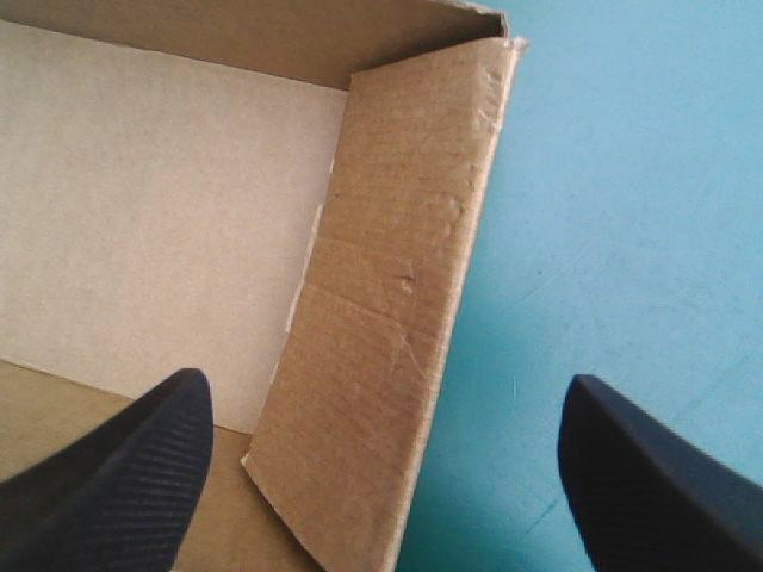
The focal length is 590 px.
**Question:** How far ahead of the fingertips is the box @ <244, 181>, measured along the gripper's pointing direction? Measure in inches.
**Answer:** 7.4in

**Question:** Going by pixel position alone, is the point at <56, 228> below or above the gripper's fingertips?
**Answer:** above

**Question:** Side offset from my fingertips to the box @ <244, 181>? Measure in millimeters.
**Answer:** left: 70mm

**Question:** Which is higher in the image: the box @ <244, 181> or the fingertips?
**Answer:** the box @ <244, 181>

